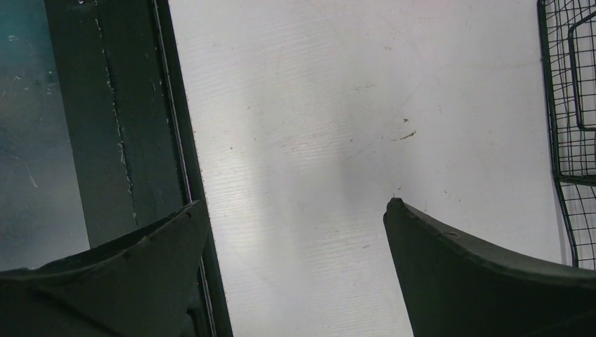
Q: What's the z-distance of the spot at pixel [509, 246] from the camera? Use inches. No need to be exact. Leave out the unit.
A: 12
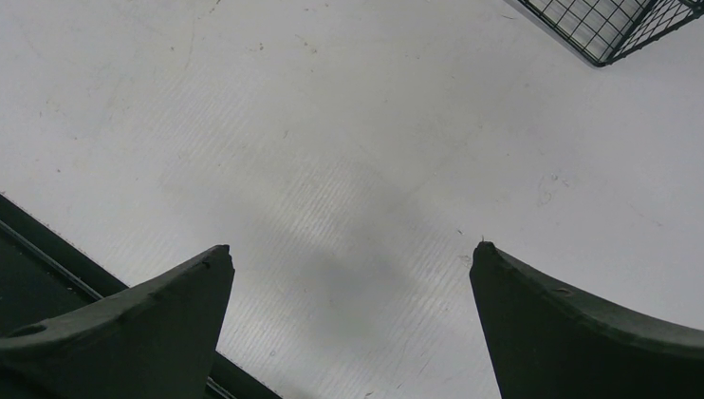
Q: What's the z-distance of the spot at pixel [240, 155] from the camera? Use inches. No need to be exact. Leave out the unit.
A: 13
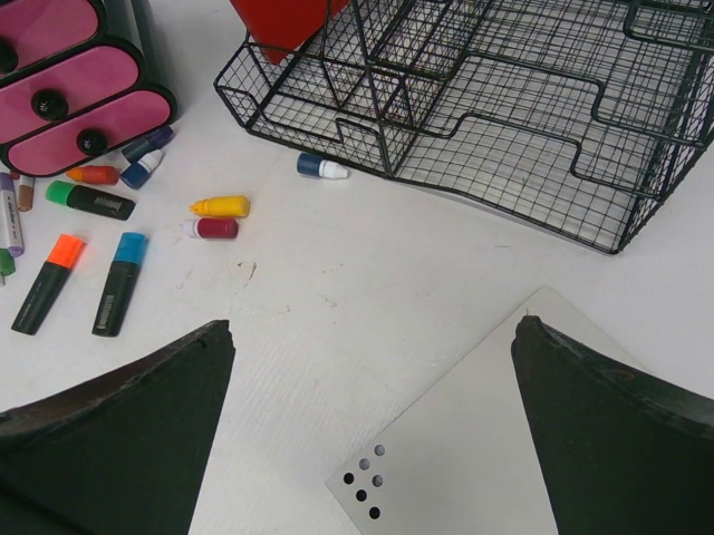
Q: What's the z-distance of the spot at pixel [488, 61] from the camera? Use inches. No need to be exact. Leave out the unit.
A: 20
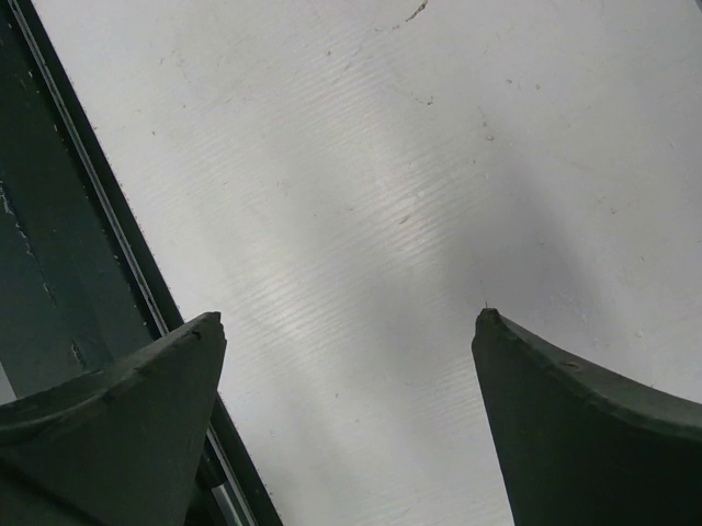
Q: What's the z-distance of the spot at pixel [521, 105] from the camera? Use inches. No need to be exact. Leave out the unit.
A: 11
